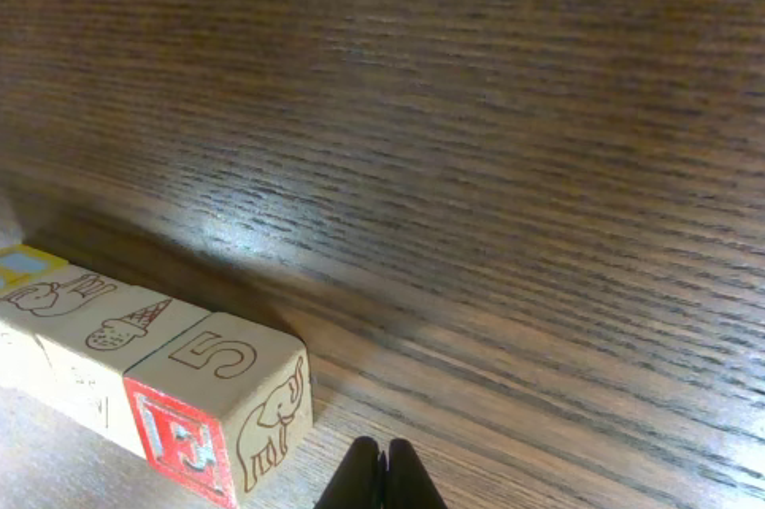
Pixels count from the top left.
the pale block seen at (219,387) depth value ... 11.3 centimeters.
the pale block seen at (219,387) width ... 4.7 centimeters.
